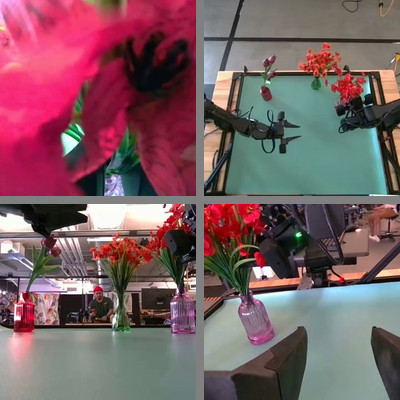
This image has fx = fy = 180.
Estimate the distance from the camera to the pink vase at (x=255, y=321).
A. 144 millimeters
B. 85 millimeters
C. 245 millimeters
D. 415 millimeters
D.

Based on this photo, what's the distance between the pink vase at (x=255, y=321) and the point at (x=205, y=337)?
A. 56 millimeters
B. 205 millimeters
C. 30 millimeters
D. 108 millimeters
B.

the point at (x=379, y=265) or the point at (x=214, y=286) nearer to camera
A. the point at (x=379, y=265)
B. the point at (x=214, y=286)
A.

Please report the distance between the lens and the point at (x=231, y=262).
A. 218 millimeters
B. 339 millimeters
B.

